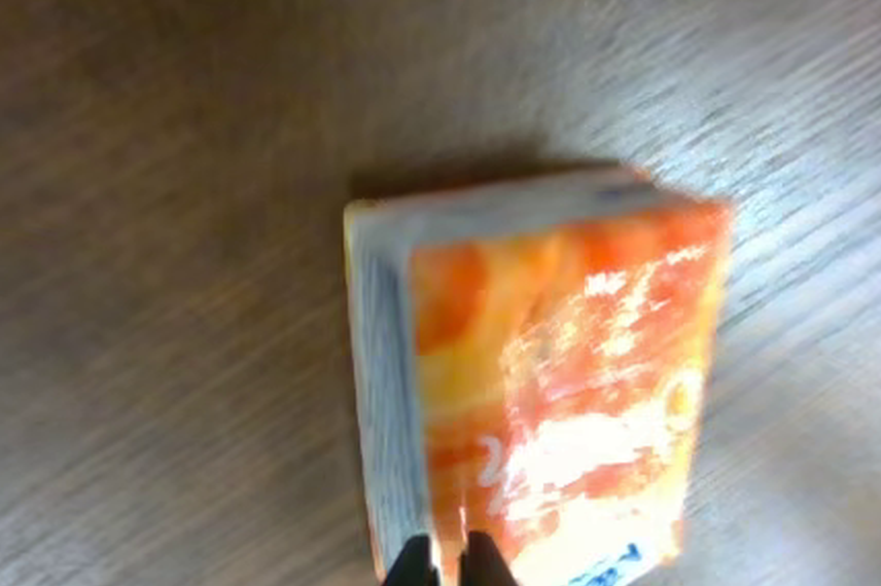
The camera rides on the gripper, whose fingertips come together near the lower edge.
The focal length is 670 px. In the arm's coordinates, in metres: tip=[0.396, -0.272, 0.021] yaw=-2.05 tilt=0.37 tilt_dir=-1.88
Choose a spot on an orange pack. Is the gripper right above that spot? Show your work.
Orange pack: at (538, 282)
Going straight down, the gripper lands at: (412, 501)
Gap right in the image ≈ 0.012 m
Gap up in the image ≈ 0.041 m
Image right, in the arm's axes = (cos(yaw), sin(yaw)) = (cos(-2.05), sin(-2.05)) = (-0.461, -0.887)
Image up, in the arm's axes = (-sin(yaw), cos(yaw)) = (0.887, -0.461)
Move = gap right × image right + gap up × image up = 0.012 × (-0.461, -0.887) + 0.041 × (0.887, -0.461) = (0.031, -0.030) m
Target = tip + move = (0.396, -0.272) + (0.031, -0.030) = (0.427, -0.302) m
Distance to move = √(0.031² + (-0.030)²) = 0.043 m
Lined up (within 0.02 m)? 0.043 ≥ 0.02, so no
